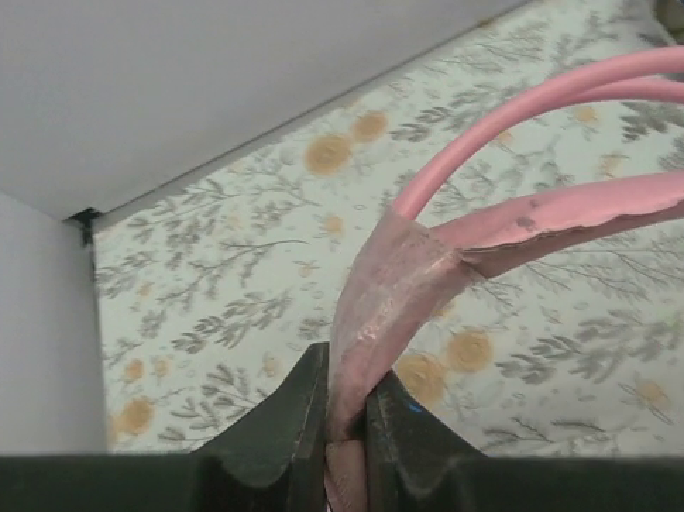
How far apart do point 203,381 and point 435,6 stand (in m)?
0.347

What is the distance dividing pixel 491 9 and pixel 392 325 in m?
0.430

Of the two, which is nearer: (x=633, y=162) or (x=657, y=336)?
(x=657, y=336)

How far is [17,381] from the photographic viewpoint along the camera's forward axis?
1.399 feet

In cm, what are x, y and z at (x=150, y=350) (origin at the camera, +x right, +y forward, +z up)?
(-15.6, 44.8, -7.7)

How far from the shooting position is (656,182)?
0.109 meters

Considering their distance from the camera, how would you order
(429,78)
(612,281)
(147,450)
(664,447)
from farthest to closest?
1. (429,78)
2. (147,450)
3. (612,281)
4. (664,447)

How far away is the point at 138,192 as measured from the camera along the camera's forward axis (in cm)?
54.7

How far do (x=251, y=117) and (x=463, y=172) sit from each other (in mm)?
206

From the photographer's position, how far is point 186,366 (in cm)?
42.8

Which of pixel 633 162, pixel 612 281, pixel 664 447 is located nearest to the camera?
pixel 664 447

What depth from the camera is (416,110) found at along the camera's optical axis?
442mm

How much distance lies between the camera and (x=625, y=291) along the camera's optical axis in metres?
0.328

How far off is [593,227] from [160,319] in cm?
40.5

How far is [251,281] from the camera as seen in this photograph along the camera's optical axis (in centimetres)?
43.6

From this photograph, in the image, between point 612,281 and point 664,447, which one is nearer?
point 664,447

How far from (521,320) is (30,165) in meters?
0.429

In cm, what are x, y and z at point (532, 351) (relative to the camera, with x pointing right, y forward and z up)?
(11.7, 33.4, -5.9)

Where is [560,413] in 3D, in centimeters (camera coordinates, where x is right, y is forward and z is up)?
(12.8, 31.4, -9.2)

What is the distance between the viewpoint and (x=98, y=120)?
469 millimetres

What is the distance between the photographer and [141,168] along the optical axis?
0.525 metres

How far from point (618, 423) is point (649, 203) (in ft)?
0.784
